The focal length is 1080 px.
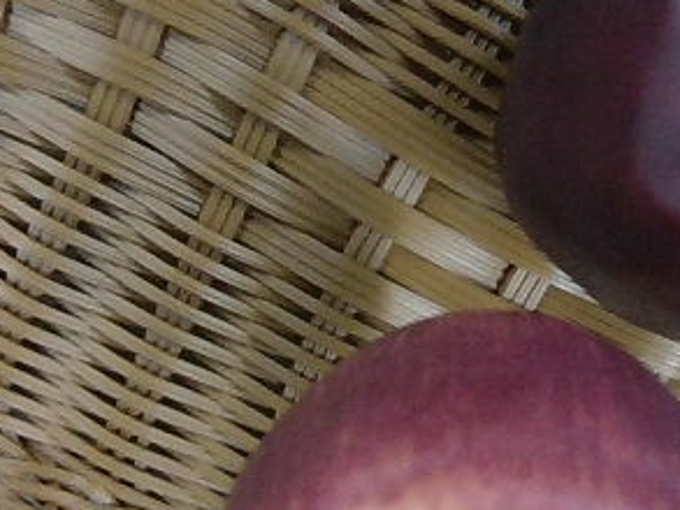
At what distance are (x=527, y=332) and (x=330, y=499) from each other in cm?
3.8

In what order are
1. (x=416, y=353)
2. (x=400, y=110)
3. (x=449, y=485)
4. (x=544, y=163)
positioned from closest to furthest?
(x=449, y=485), (x=416, y=353), (x=544, y=163), (x=400, y=110)

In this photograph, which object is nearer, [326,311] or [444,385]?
[444,385]

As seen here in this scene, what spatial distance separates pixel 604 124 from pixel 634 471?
0.225ft

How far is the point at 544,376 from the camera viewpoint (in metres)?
0.13

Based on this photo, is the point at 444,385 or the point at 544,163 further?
the point at 544,163

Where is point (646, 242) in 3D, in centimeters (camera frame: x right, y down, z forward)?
(5.0, -0.2, 17.3)

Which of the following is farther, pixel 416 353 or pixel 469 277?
pixel 469 277

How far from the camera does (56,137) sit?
0.742 ft

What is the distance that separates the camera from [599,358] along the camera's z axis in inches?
5.63

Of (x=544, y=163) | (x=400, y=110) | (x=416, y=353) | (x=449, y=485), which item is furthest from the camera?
(x=400, y=110)

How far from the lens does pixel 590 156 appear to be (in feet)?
0.58

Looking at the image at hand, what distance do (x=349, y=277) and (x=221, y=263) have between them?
0.03 meters

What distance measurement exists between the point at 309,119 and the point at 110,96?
1.63 inches

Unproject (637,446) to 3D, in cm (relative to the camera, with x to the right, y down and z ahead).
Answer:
(3.5, 2.3, 12.7)

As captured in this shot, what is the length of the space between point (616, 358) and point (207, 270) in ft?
0.35

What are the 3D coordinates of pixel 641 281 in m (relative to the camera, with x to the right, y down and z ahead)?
(0.051, 0.005, 0.180)

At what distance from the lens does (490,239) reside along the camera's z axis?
0.23 metres

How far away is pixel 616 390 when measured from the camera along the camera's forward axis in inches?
5.34

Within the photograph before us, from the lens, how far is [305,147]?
228mm

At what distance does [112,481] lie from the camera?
240 millimetres

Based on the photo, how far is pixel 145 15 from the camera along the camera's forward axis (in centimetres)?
22.2
